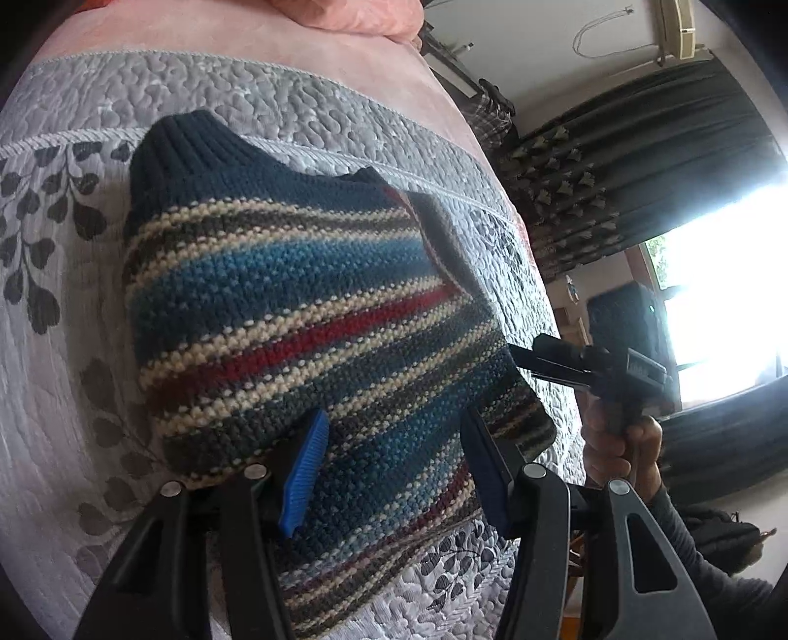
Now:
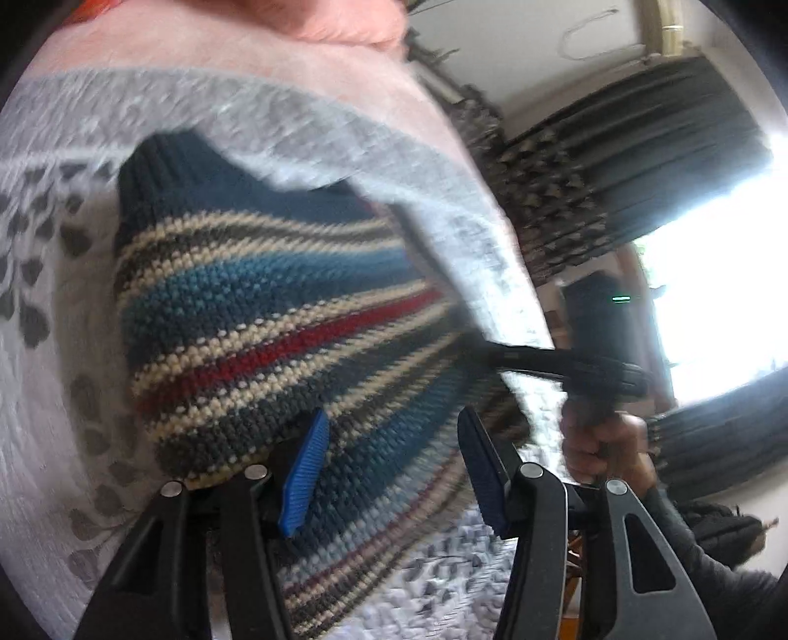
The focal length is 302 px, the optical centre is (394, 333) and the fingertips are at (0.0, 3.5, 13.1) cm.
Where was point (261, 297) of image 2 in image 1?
[271, 291]
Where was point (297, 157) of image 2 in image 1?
[316, 146]
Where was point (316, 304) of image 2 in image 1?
[328, 299]
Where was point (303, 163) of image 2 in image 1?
[322, 152]
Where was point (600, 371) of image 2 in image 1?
[616, 374]
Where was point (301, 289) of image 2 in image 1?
[313, 282]
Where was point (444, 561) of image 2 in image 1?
[456, 556]
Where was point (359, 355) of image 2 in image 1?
[369, 354]
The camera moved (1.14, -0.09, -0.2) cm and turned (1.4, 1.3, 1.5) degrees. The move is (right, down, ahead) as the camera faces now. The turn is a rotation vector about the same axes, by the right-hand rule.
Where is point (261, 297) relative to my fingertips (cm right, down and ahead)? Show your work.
Match in image 1: (271, 291)
Lens distortion: too large to triangulate
Depth ≈ 12.8 cm
Right of the camera ≈ -6.1 cm
Down from the camera ≈ -1.6 cm
Offset = (right, down, depth) - fingertips = (-6.1, -1.6, 12.8) - (0.0, 3.5, 13.1) = (-6.1, -5.1, -0.3) cm
Between the fingers? no
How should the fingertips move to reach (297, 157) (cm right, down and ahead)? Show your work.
Match in image 1: (316, 146)
Lens distortion: too large to triangulate
Depth ≈ 24.9 cm
Right of the camera ≈ -9.6 cm
Down from the camera ≈ -17.3 cm
Offset = (right, down, depth) - fingertips = (-9.6, -17.3, 24.9) - (0.0, 3.5, 13.1) = (-9.6, -20.8, 11.8) cm
Between the fingers? no
